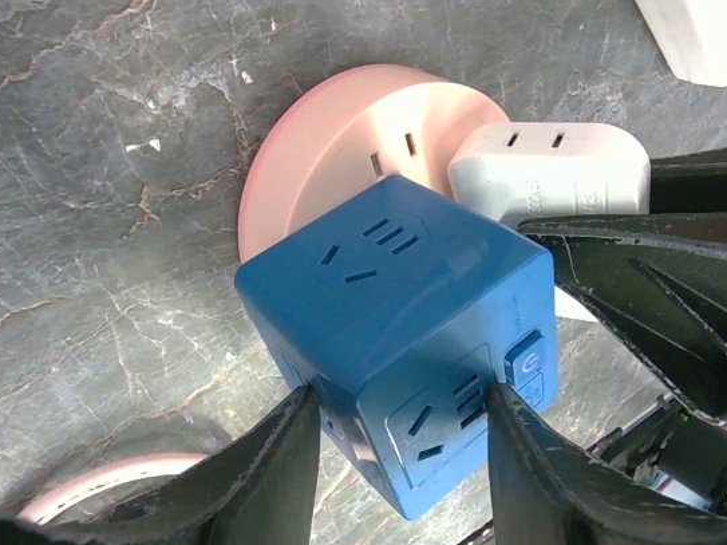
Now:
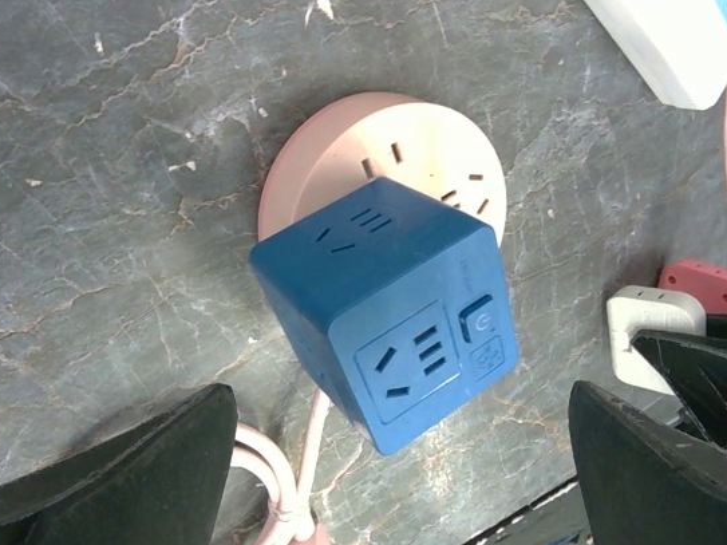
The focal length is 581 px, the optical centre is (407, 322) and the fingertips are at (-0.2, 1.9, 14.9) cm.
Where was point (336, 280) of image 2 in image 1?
[359, 325]
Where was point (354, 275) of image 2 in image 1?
[381, 319]
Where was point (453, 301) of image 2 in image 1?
[499, 343]
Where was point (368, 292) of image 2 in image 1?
[405, 346]
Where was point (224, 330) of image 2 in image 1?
[196, 346]
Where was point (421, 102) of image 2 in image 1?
[437, 80]
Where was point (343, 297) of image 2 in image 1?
[373, 353]
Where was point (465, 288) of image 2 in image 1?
[513, 326]
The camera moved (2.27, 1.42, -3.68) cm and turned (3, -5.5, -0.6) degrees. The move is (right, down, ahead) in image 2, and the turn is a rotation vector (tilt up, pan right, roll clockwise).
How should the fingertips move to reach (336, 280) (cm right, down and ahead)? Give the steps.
In image 1: (359, 325)
Lens distortion: small
With the camera's turn undone = (359, 325) rotated by (-3, 5.5, 0.6) degrees = (415, 355)
Disparity in x = 415 - 336 = 79 px
Pixels from centre = 415 - 407 = 8 px
Depth = (focal length * move right - pixels from centre * move ahead) / disparity = (581 * 2.27 - 8 * (-3.68)) / 79 = (1318.87 - (-29.44)) / 79 = 1348.31 / 79 = 17.1 cm
Right of the camera = (x - centre x) * depth / focal length = (336 - 407) * 17.1 / 581 = -2.1 cm
Down from the camera = (y - centre y) * depth / focal length = (280 - 322) * 17.1 / 581 = -1.2 cm
Offset = (right, down, depth) - fingertips = (-2.1, -1.2, 17.1) - (-0.2, 1.9, 14.9) = (-1.9, -3.1, 2.2) cm
Would closing now pinch that exact spot? no
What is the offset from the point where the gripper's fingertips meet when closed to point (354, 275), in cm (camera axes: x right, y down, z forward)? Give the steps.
In image 1: (381, 319)
Lens distortion: small
With the camera's turn undone = (381, 319) rotated by (-3, 5.5, 0.6) degrees = (437, 349)
Disparity in x = 437 - 354 = 83 px
Pixels from centre = 437 - 407 = 30 px
Depth = (focal length * move right - pixels from centre * move ahead) / disparity = (581 * 2.27 - 30 * (-3.68)) / 83 = (1318.87 - (-110.4)) / 83 = 1429.27 / 83 = 17.2 cm
Right of the camera = (x - centre x) * depth / focal length = (354 - 407) * 17.2 / 581 = -1.6 cm
Down from the camera = (y - centre y) * depth / focal length = (275 - 322) * 17.2 / 581 = -1.4 cm
Offset = (right, down, depth) - fingertips = (-1.6, -1.4, 17.2) - (-0.2, 1.9, 14.9) = (-1.4, -3.3, 2.3) cm
Would closing now pinch that exact spot? no
